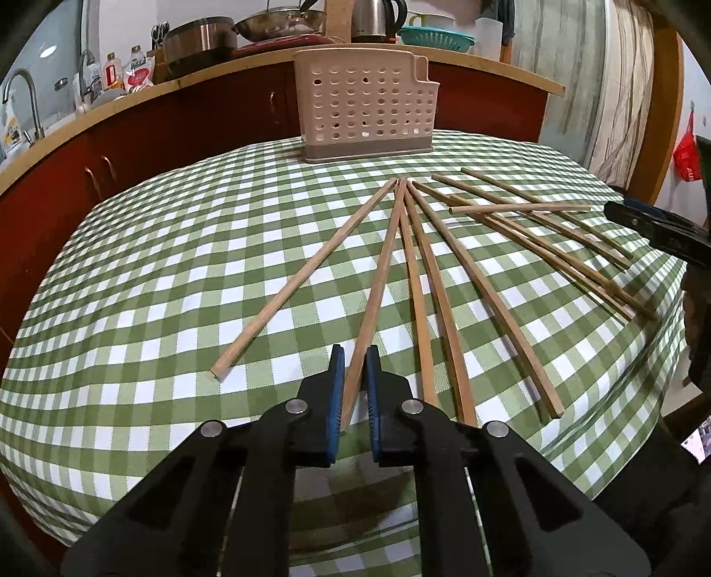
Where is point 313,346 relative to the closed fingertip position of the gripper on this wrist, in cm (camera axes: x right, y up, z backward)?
(-2.1, 0.5, -0.5)

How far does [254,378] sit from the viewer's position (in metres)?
0.123

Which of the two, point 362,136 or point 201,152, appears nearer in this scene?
point 362,136

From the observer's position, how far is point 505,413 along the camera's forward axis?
10.6 centimetres

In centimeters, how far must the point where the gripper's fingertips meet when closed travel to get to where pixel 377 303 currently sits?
3.6

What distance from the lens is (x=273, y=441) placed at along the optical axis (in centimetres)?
6.1

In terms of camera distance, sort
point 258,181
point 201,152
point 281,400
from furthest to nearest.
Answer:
point 201,152 → point 258,181 → point 281,400

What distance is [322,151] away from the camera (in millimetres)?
304

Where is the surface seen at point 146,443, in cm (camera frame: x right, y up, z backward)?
(-10.4, -7.8, -8.9)

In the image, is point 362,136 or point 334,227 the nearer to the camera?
point 334,227

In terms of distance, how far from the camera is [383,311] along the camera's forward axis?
0.152 m

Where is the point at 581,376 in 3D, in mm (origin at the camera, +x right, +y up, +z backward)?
(132, -52, -113)

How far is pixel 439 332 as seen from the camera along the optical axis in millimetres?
142

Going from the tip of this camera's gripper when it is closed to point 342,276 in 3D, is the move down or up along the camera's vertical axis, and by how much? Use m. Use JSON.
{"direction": "up", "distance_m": 0.041}

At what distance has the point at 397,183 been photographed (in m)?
0.264

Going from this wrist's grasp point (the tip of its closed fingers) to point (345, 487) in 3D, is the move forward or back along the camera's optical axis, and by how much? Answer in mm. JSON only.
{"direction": "back", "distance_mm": 43}

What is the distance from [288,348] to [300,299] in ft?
0.107

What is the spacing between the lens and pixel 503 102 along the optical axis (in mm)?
532

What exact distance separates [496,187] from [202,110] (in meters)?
0.826

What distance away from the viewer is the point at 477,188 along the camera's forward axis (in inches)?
10.58

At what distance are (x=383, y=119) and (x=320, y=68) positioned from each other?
10.3 centimetres

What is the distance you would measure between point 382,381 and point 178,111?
0.933 metres

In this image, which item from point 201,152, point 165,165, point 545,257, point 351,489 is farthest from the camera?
point 201,152

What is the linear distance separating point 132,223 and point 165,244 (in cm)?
10.3

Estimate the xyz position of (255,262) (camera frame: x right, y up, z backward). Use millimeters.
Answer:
(-70, 17, -181)

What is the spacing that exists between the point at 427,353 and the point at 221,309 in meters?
0.120

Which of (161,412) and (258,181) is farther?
(258,181)
